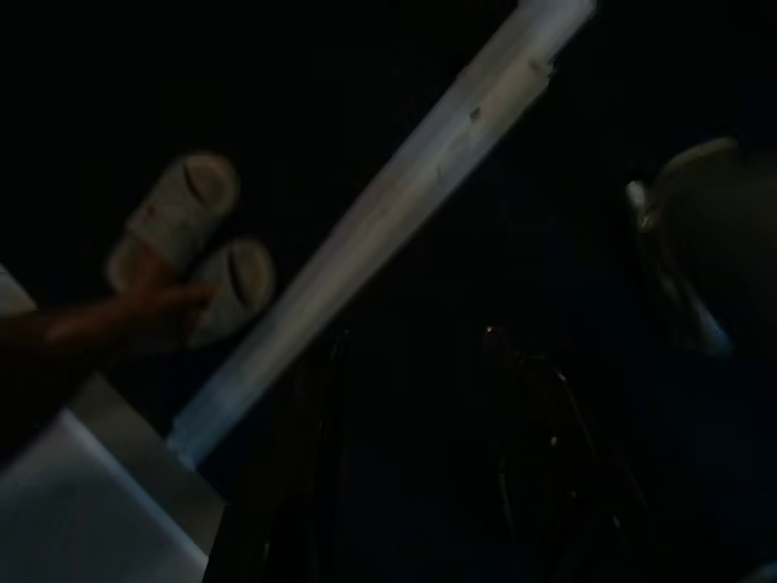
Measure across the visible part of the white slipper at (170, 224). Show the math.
Physical size ~ 7.2 cm
Endpoints: (142, 202), (200, 247)
Apparent size = sqrt((200 - 142)**2 + (247 - 202)**2) = 73 px
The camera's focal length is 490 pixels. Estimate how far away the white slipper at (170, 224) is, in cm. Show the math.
Depth = focal length * physical size / apparent size = 490 * 7.2 / 73 = 48.3 cm
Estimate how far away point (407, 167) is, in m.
0.456
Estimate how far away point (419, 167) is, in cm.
45.1
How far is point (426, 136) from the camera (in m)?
0.444
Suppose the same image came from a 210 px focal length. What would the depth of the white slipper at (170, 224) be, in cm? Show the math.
Depth = focal length * physical size / apparent size = 210 * 7.2 / 73 = 20.7 cm
